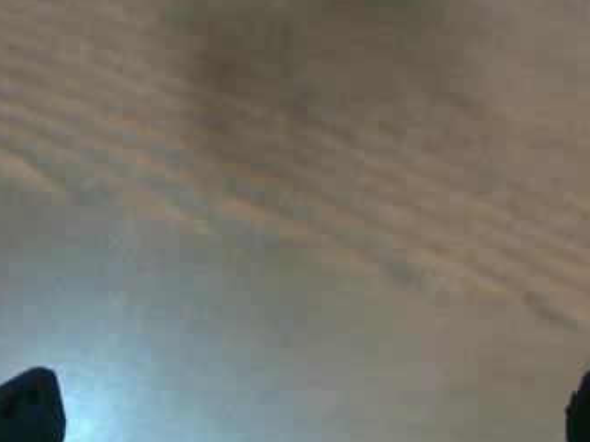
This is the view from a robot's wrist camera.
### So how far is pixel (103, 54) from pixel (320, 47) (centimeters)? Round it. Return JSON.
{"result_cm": 11}

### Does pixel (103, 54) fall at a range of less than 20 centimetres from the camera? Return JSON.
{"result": false}

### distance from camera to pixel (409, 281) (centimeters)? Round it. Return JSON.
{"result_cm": 30}

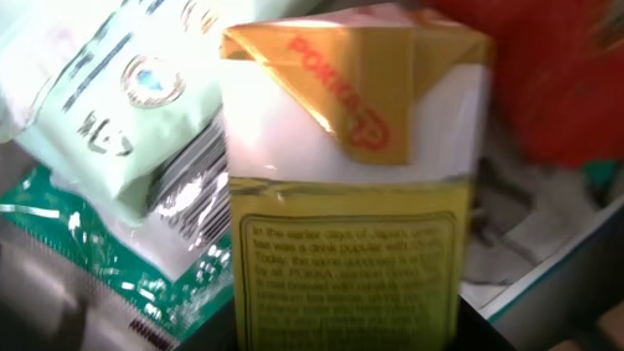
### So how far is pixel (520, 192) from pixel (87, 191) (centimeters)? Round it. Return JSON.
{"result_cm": 12}

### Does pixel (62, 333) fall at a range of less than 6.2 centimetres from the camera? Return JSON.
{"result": false}

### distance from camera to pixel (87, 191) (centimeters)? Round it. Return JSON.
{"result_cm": 12}

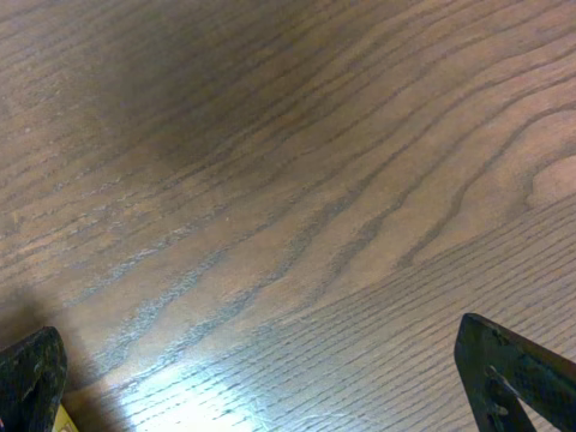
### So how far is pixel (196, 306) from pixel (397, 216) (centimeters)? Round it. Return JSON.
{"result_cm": 11}

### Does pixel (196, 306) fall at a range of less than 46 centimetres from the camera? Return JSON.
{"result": true}

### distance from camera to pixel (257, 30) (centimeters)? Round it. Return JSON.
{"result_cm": 20}

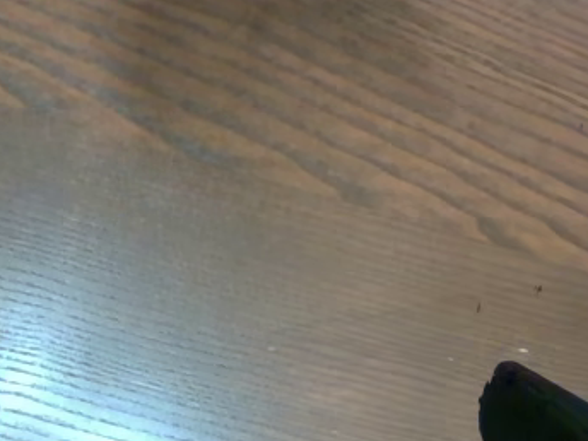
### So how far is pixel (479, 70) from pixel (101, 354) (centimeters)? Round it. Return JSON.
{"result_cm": 25}

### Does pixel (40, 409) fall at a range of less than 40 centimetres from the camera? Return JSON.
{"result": true}

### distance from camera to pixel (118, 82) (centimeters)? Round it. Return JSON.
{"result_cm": 26}

